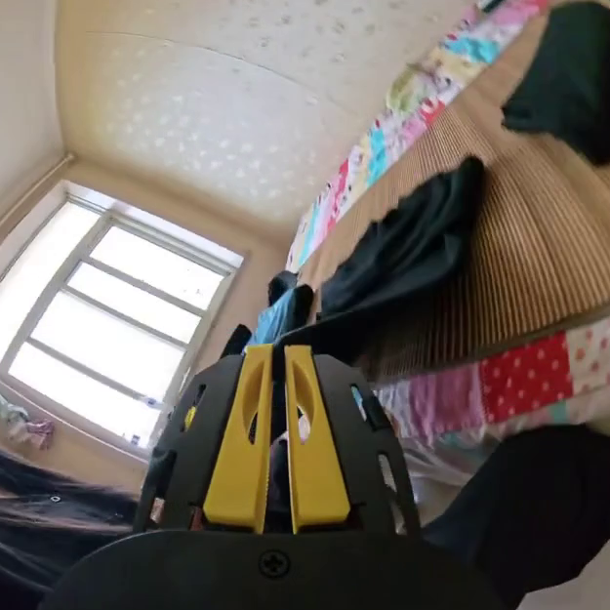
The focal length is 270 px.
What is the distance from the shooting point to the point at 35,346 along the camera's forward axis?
58.91 inches

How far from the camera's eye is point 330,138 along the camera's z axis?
169.7cm

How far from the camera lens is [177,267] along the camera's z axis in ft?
7.892

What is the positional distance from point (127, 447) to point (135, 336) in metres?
0.915

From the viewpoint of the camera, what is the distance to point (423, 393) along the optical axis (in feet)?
1.210

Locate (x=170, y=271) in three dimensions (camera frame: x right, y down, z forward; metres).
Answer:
(-1.245, -0.345, 2.357)

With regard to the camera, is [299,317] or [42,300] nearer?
[299,317]

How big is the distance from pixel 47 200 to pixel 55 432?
218.2 centimetres

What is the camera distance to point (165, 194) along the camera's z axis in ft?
7.732

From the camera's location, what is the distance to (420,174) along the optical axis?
72.3 cm

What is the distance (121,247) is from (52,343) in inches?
43.42

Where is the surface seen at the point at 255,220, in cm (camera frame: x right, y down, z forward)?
(-45.2, -81.1, 251.1)

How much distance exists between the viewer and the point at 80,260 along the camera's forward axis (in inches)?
78.09

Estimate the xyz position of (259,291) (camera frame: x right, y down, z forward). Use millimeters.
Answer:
(-407, -128, 2425)

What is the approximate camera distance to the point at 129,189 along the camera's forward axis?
7.244 feet

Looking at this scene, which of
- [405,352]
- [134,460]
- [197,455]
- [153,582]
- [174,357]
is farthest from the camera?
[174,357]

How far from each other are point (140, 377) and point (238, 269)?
1.268m

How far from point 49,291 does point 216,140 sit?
6.275 feet

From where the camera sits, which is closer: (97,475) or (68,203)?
(97,475)

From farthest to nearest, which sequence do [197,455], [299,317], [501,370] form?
[299,317]
[501,370]
[197,455]

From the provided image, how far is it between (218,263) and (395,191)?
2.052 meters

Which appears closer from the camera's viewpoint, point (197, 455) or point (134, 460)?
point (197, 455)

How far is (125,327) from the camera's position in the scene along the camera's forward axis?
1.963 m
